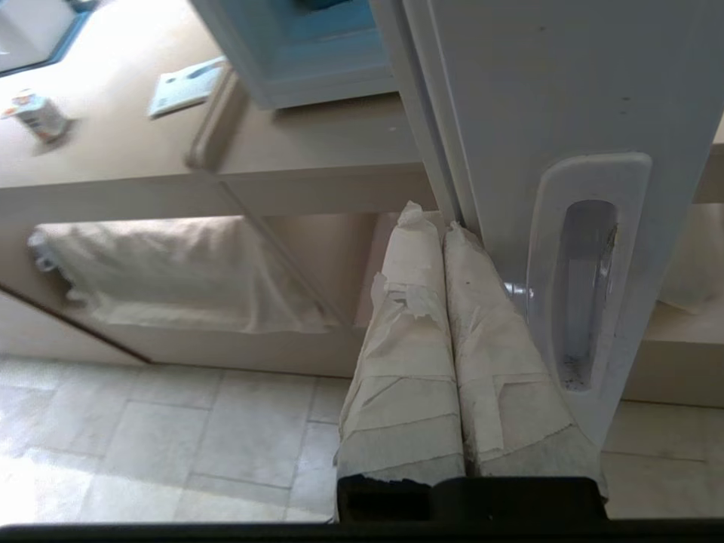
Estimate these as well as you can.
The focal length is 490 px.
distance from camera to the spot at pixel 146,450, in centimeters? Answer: 152.9 cm
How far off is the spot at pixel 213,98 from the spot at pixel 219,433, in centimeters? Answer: 110.6 cm
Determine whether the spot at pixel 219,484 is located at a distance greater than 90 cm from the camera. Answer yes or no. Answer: Yes
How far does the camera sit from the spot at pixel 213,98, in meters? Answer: 0.650 m
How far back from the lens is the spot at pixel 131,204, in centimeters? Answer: 73.9 cm
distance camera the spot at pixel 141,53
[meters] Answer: 0.844 m
